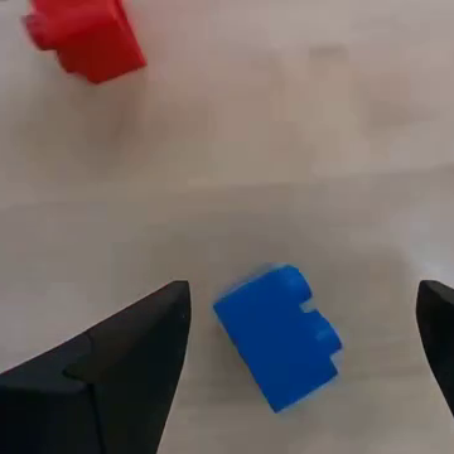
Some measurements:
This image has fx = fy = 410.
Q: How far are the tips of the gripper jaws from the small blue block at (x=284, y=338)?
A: 1.4 centimeters
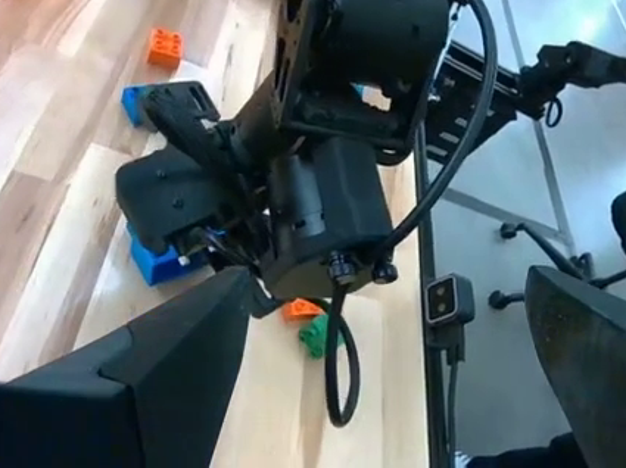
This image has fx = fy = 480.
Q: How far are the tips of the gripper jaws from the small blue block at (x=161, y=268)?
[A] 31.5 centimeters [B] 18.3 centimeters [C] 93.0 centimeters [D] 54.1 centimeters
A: A
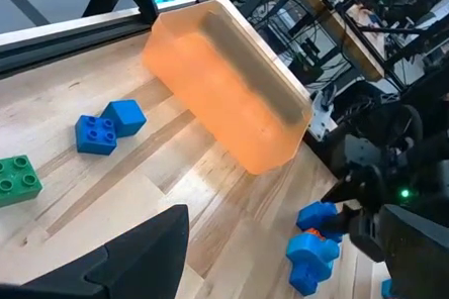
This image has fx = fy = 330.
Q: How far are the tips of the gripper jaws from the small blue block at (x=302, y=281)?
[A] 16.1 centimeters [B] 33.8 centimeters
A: B
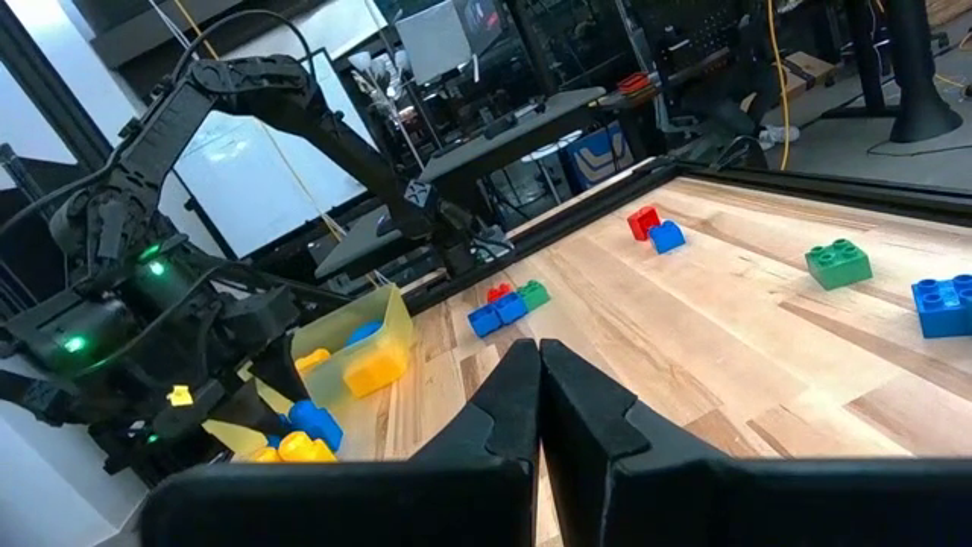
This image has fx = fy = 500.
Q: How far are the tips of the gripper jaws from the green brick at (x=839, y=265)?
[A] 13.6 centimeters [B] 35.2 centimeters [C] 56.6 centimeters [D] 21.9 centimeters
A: B
